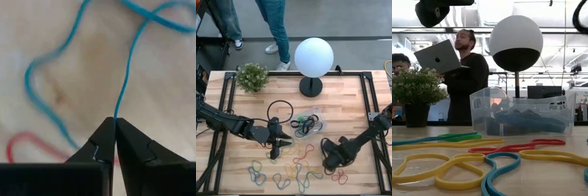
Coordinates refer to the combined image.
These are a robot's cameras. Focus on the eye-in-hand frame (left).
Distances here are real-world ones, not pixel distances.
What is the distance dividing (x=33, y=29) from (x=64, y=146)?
7.8cm

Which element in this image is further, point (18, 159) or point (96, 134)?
point (18, 159)

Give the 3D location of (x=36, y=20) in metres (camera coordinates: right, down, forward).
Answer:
(-0.037, -0.046, 0.106)

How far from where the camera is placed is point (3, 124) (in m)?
0.120

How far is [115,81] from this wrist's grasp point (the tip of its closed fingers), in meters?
0.028

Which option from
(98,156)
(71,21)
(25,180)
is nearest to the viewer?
(25,180)

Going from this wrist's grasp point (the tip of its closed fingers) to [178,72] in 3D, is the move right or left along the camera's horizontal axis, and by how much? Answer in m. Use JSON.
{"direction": "right", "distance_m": 0.038}

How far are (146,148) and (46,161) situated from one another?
3.26 inches

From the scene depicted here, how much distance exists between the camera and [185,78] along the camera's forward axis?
0.113 meters

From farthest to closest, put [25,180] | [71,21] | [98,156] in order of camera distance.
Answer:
[71,21] → [98,156] → [25,180]

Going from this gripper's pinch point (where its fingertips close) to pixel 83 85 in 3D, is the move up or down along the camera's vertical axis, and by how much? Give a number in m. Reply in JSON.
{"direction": "up", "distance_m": 0.026}

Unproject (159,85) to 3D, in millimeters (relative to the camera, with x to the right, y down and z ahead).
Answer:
(40, -8, 114)

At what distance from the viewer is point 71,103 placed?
0.382 ft

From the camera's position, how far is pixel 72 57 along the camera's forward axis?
11.1 centimetres

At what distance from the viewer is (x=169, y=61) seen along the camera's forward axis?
0.111 metres

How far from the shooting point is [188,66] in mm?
111

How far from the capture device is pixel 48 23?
0.106 meters

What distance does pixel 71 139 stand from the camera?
0.399ft

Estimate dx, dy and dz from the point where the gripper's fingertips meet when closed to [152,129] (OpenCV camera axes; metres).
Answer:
(0.024, 0.004, 0.011)

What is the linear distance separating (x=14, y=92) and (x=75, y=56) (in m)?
0.046

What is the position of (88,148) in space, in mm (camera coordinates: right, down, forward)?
(-4, 19, 68)

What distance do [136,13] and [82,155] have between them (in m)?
0.087

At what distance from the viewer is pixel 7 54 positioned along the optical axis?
0.362 ft

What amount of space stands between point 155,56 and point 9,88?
0.095 metres

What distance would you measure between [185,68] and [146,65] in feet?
0.084

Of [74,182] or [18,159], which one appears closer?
[74,182]

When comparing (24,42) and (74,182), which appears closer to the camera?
(74,182)
